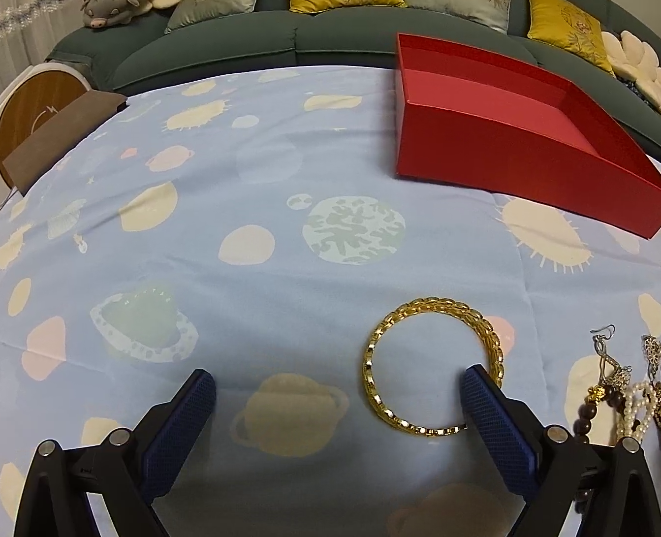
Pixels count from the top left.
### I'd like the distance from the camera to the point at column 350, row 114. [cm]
I'd estimate 22.8cm.

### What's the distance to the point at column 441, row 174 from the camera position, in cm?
It's 16.9cm away.

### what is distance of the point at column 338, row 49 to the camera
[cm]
The depth is 66.8cm.

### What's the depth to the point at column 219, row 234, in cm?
It's roughly 15.6cm from the lens.

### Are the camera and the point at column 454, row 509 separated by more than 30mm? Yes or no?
yes

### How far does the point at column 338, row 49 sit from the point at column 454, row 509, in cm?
Somewhere around 90.0cm.

